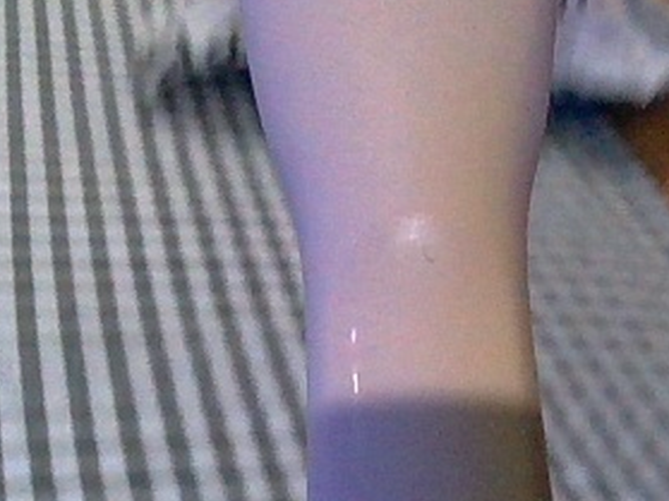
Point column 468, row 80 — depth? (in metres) 0.100 m
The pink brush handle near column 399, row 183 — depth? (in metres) 0.096 m
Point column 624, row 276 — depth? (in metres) 0.667 m
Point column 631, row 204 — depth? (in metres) 0.733 m
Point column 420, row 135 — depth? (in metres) 0.098 m
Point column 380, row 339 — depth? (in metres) 0.089 m
